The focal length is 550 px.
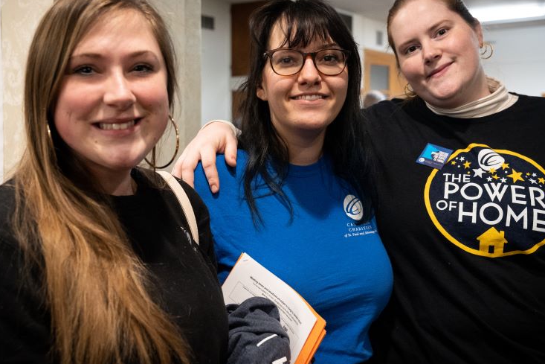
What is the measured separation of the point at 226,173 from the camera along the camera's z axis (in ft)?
4.47

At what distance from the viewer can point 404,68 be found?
147 centimetres

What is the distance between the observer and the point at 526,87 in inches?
426

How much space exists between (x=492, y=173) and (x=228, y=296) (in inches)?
27.9

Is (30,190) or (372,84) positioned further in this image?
(372,84)

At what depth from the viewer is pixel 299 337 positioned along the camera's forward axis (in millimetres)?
1146

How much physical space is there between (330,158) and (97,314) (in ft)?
2.70

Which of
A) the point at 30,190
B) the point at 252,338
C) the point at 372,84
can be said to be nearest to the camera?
the point at 30,190

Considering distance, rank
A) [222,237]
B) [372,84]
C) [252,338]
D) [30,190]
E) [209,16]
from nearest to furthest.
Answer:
[30,190] < [252,338] < [222,237] < [209,16] < [372,84]

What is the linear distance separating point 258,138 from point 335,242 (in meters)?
0.33

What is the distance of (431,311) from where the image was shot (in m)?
1.33

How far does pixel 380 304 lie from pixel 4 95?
4.06ft

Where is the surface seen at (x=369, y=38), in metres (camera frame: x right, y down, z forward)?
(1.43, -2.11, 8.08)

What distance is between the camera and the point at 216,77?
21.8ft

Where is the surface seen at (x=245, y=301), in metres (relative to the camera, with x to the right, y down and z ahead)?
(-0.06, 0.26, 1.18)

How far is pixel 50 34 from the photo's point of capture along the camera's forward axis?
2.87ft

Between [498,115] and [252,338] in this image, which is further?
[498,115]

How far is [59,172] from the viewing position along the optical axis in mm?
890

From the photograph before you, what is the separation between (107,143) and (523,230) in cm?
98

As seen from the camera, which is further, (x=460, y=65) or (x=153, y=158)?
(x=460, y=65)

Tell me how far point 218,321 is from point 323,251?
1.22ft

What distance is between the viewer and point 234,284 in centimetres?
123

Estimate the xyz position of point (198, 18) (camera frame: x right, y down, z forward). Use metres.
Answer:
(-0.27, -0.60, 2.00)
